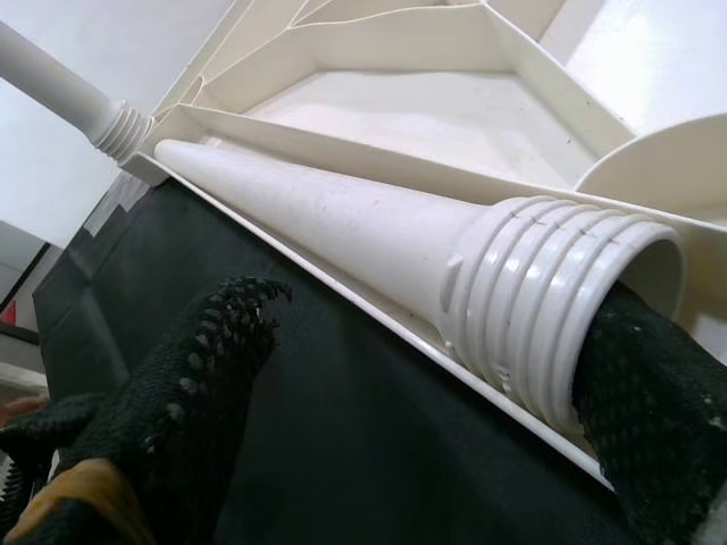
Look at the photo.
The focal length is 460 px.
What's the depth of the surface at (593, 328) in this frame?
The camera is 68mm from the surface at (593, 328).
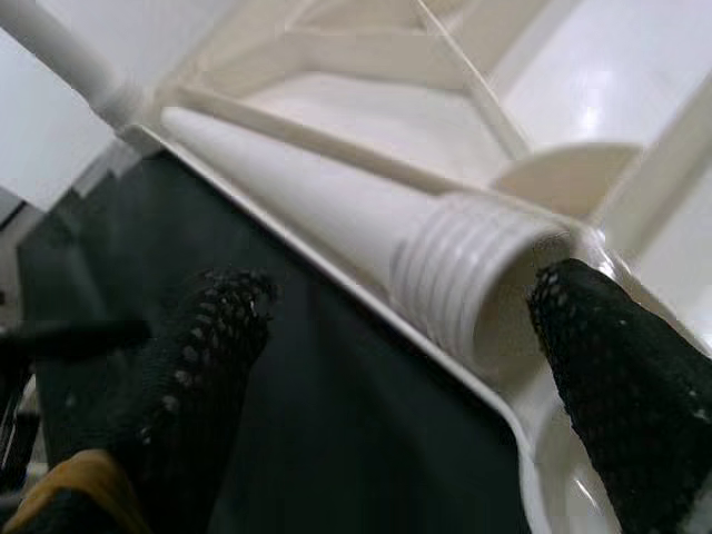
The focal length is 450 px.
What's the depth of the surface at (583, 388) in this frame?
The camera is 77mm from the surface at (583, 388).
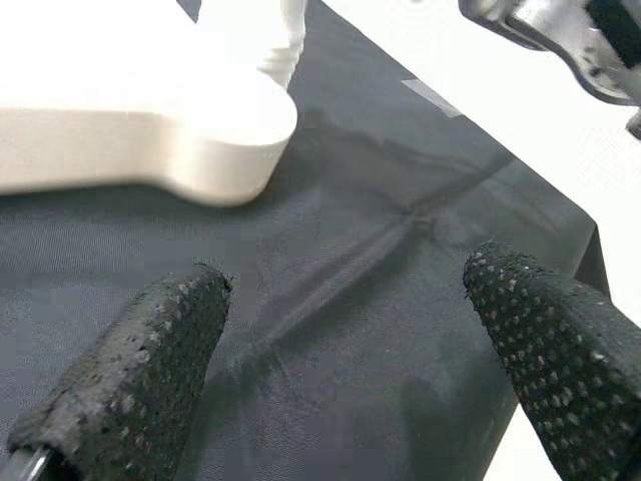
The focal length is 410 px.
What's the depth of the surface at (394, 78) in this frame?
The camera is 472mm from the surface at (394, 78).
